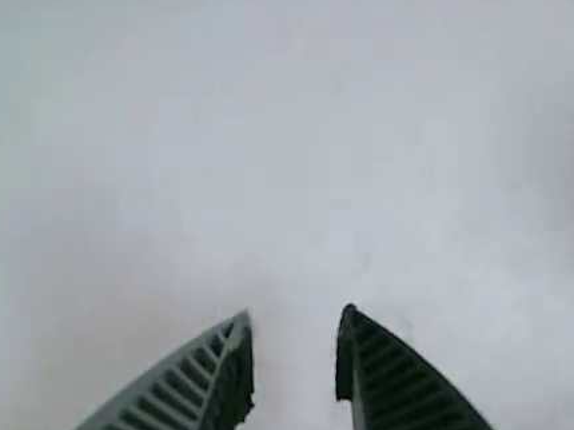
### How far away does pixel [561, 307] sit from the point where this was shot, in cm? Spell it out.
Twenty centimetres

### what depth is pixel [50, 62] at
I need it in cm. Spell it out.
Thirty centimetres

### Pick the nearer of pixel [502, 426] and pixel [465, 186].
Pixel [502, 426]

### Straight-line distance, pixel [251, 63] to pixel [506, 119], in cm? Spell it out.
Twelve centimetres

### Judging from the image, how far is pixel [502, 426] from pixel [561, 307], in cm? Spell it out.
Five centimetres

